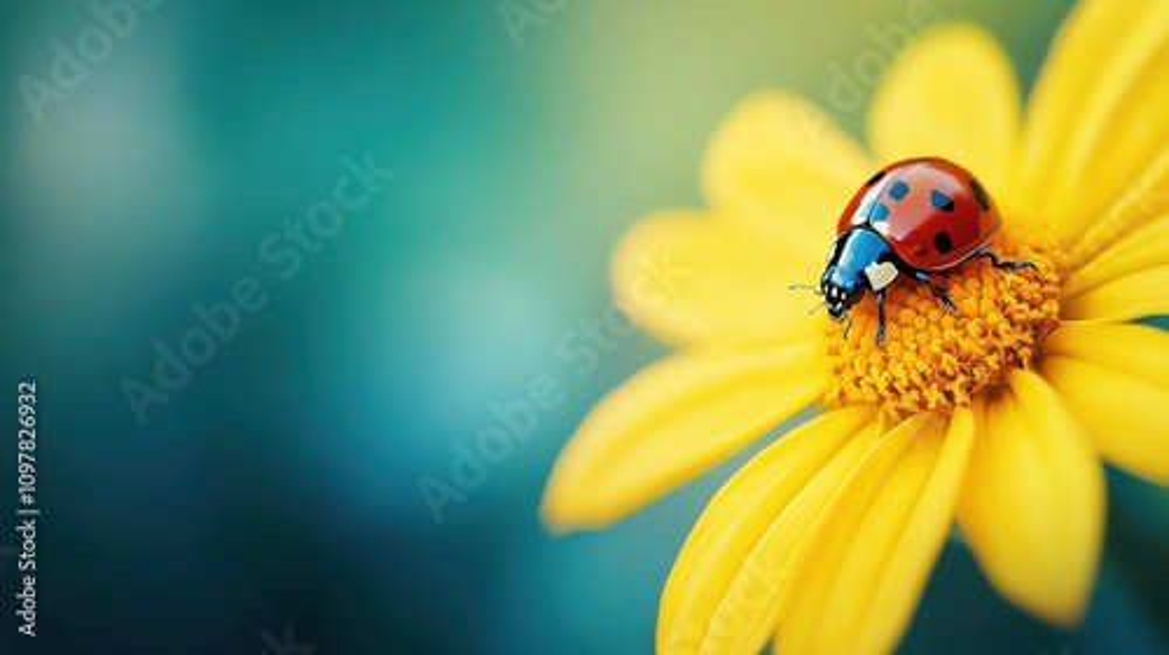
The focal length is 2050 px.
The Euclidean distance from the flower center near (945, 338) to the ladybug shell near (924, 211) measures 5 millimetres.
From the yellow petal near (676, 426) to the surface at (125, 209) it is 25 millimetres.
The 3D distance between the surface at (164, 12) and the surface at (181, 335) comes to 13 millimetres.
